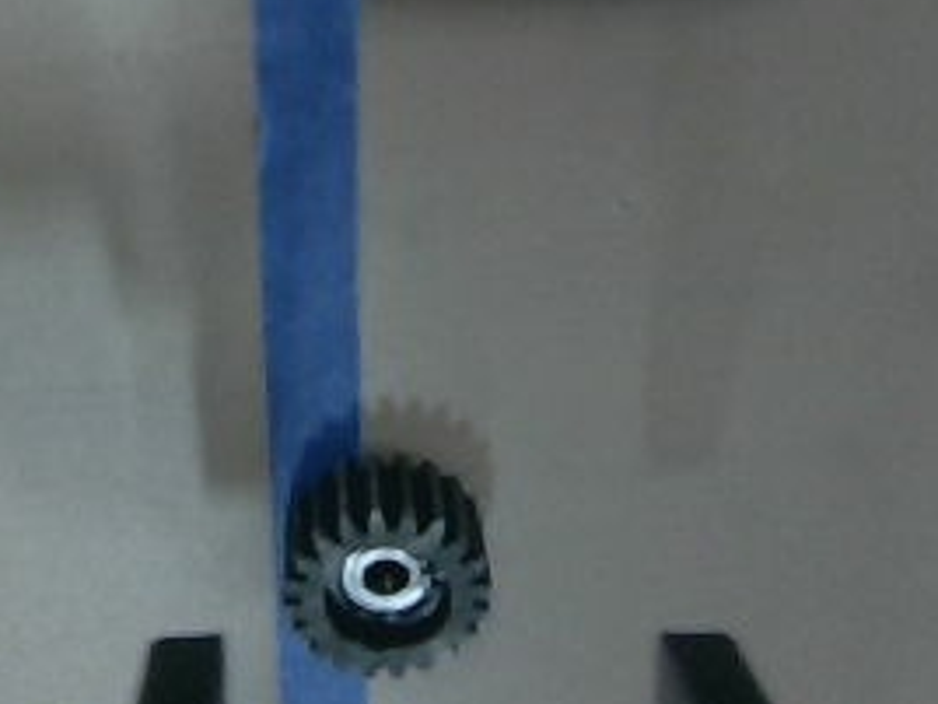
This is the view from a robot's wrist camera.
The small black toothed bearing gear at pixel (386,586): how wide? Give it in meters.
0.021

